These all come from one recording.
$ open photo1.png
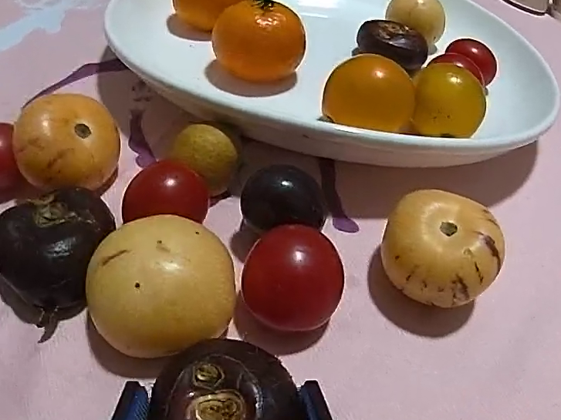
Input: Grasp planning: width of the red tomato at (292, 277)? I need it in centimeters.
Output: approximately 3.0 centimeters
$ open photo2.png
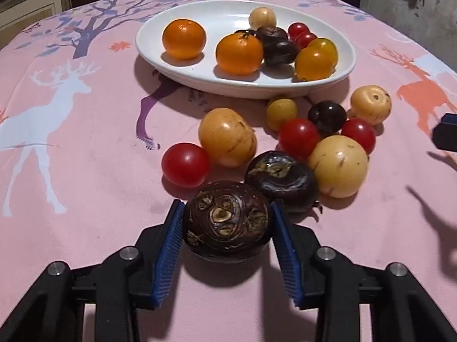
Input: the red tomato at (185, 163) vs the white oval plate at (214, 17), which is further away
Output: the white oval plate
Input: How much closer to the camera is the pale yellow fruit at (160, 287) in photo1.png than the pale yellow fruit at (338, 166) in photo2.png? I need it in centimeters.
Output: 2.0 centimeters
